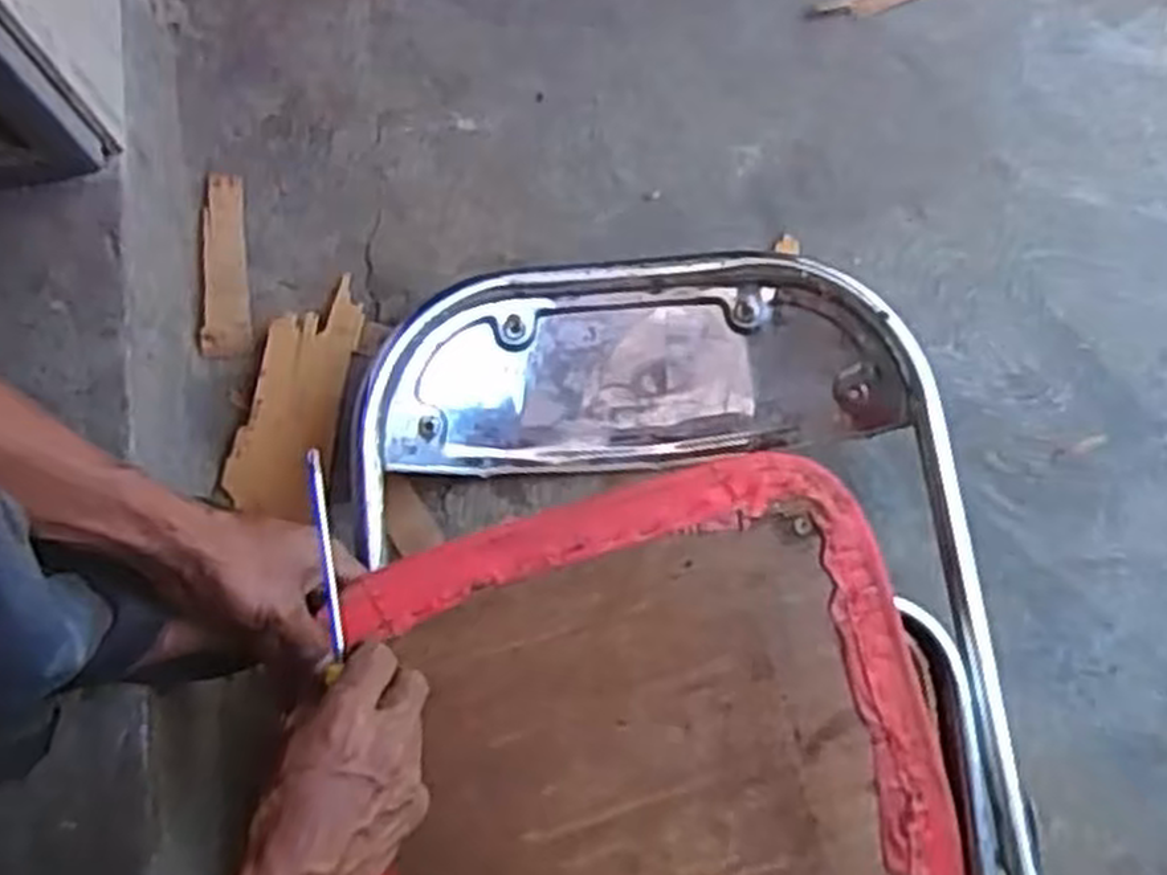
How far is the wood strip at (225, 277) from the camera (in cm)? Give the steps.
Endpoints: (225, 174), (225, 359)
True size ≈ 14.8 cm
Size in pixels = 359 - 174 = 185 px
Focal length ≈ 1050 px
Depth = focal length * true size / size in pixels = 1050 * 14.8 / 185 = 84.0 cm
